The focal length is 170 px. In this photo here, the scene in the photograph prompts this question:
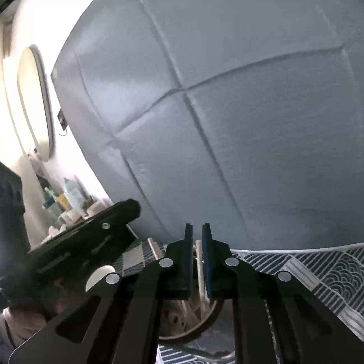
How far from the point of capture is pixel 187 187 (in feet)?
0.96

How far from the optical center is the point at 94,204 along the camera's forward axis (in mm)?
514

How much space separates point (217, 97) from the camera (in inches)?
7.27

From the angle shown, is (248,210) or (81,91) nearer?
(248,210)

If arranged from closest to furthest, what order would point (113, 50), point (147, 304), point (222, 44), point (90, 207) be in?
point (147, 304)
point (222, 44)
point (113, 50)
point (90, 207)

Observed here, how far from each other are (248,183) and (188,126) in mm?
115

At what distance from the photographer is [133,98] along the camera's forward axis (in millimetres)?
245

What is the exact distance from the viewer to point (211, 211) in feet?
0.97

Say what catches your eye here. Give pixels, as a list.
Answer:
- pale chopstick (200, 271)

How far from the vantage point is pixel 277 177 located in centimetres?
19.9

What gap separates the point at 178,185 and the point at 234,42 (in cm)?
23.9

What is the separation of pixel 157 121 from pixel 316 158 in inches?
8.85

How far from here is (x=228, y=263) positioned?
0.248 ft

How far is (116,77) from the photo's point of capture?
23.9cm

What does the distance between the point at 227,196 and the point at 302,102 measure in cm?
17.6

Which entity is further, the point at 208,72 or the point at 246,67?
the point at 208,72

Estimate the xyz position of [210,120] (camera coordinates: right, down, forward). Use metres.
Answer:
(0.035, -0.078, 0.205)

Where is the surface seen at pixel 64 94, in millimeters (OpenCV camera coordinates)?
(-325, -239, 343)
